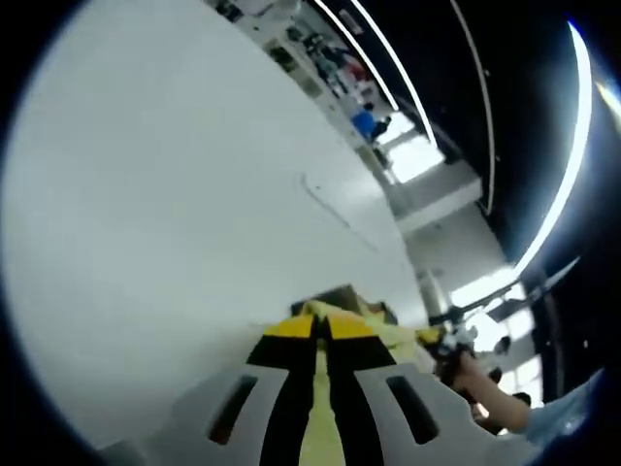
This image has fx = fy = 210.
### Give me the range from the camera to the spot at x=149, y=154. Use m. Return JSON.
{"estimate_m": 0.102}

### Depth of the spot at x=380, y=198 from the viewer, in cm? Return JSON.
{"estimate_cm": 93.2}

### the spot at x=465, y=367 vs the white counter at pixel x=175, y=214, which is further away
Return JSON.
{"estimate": "spot at x=465, y=367"}

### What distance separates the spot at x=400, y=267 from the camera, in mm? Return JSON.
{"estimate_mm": 615}

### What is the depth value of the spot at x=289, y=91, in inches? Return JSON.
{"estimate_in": 19.5}

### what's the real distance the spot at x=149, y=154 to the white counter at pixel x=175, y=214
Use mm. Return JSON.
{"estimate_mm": 51}

